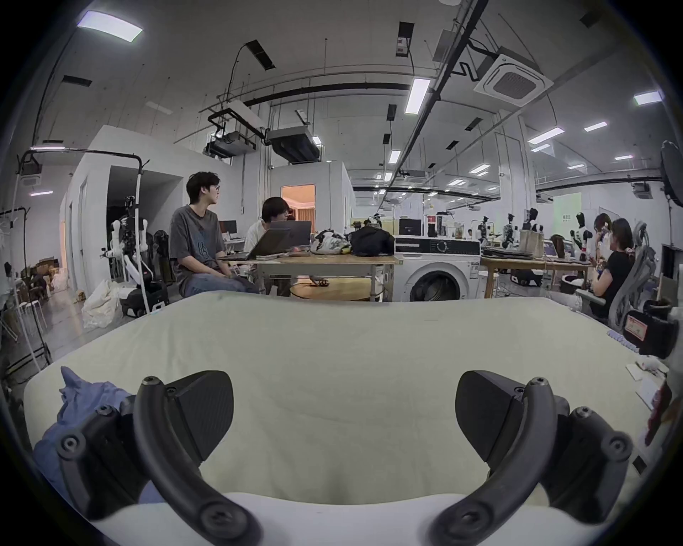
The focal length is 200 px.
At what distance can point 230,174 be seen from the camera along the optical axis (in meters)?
4.940

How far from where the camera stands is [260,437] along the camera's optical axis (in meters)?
0.222

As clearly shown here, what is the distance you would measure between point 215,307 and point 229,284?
1.147 ft

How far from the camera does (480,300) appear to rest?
846 millimetres

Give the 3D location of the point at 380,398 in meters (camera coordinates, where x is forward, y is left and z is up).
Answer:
(0.323, -0.072, -0.229)

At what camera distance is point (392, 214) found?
7.802 metres

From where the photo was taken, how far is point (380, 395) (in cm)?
33.1

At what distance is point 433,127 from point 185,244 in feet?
27.870

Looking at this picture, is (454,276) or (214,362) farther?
(454,276)

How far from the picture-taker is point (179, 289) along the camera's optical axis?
3.578ft

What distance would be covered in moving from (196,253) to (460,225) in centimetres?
178.3

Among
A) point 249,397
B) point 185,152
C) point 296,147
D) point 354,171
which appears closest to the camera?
point 249,397

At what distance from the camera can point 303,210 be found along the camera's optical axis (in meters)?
6.326

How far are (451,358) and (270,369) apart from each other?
0.431 metres

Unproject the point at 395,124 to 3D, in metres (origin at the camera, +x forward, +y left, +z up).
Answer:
(6.155, -2.027, 5.650)

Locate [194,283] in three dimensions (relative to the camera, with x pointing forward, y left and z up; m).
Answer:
(1.060, 0.928, -0.059)

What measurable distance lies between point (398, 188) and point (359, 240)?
7.457 metres

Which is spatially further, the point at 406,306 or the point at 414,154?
the point at 414,154

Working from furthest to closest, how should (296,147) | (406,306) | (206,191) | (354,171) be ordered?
(354,171)
(296,147)
(206,191)
(406,306)

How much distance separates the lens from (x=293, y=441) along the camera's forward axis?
22.5 cm

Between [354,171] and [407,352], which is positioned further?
[354,171]

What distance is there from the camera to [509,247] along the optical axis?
13.051ft

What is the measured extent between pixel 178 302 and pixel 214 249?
1.989 ft
